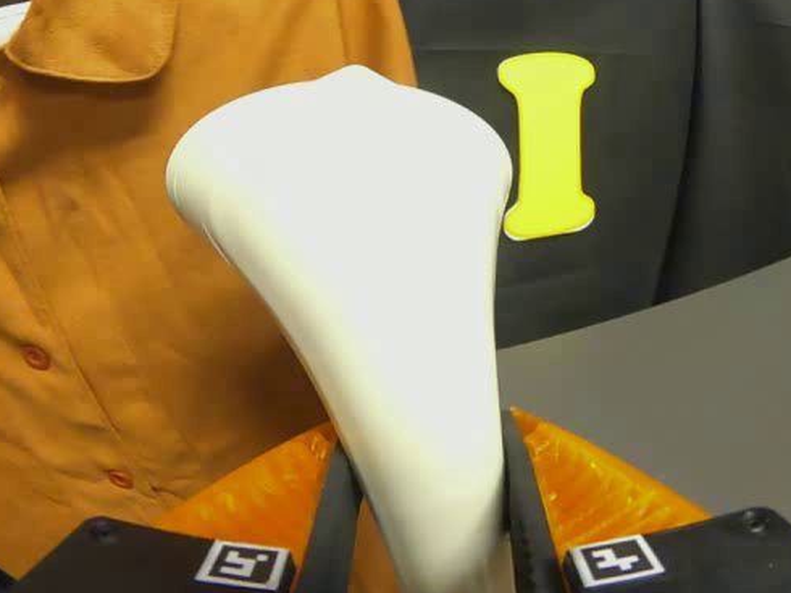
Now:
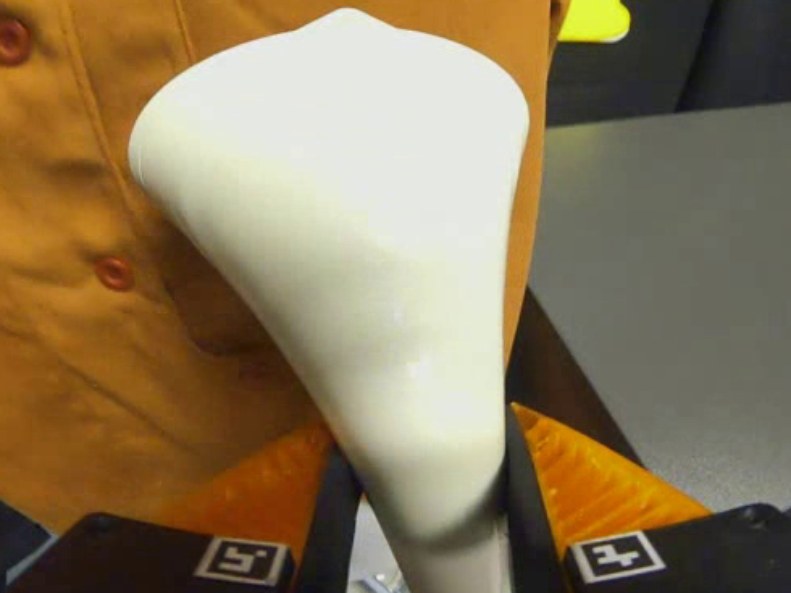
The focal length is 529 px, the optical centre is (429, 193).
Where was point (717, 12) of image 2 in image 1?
[689, 172]
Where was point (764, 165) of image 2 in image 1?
[680, 359]
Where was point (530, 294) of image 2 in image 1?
hidden
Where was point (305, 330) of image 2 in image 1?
moved
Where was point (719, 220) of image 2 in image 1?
[616, 424]
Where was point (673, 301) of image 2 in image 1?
hidden
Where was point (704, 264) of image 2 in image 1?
hidden
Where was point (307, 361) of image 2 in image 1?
moved
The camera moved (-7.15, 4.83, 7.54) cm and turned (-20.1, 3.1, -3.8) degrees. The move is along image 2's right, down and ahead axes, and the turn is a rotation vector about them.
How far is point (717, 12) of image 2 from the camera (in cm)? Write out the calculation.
Same point in image 1: (689, 172)
Lens distortion: too large to triangulate
Estimated depth ≈ 86.1 cm
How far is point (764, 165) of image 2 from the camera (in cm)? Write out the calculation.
Same point in image 1: (680, 359)
Lens distortion: too large to triangulate
Estimated depth ≈ 32.4 cm
